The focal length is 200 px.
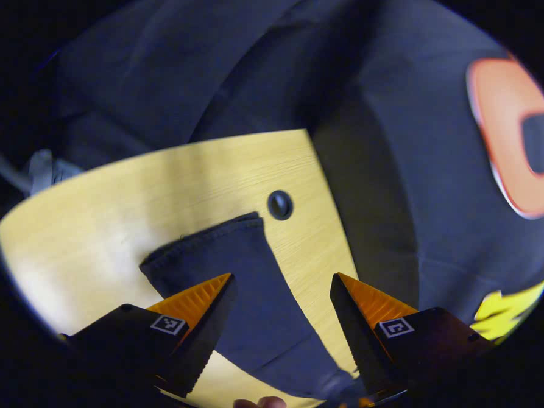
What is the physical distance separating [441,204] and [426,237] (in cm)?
7.4

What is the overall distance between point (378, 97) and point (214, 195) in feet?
0.986

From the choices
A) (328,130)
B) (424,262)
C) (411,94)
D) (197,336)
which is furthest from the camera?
(328,130)

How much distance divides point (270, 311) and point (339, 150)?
360 millimetres

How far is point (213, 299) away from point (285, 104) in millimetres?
475

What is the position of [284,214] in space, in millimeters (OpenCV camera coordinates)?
(22, 20, 339)

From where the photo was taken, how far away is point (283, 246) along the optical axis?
32.5 centimetres

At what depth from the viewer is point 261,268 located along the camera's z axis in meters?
0.292

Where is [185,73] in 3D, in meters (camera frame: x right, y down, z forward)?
(-0.233, -0.372, 0.354)

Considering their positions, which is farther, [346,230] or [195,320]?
[346,230]

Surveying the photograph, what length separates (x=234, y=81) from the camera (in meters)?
0.410

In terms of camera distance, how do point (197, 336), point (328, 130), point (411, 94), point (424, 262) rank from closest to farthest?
point (197, 336) → point (411, 94) → point (424, 262) → point (328, 130)

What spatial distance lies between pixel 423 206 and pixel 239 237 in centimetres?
29.4

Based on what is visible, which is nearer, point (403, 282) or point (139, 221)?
point (139, 221)

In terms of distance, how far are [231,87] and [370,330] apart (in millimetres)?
583

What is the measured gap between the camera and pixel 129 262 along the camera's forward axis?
0.620 feet

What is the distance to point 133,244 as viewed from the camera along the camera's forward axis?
0.644 feet

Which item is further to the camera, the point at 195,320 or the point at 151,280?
the point at 151,280

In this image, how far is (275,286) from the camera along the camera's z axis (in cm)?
29.9

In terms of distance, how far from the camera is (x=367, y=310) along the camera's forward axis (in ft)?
0.277

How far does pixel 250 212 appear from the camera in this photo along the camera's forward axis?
0.300m

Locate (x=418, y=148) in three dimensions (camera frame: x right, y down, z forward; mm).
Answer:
(211, -93, 213)

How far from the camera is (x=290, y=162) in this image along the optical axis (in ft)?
1.209
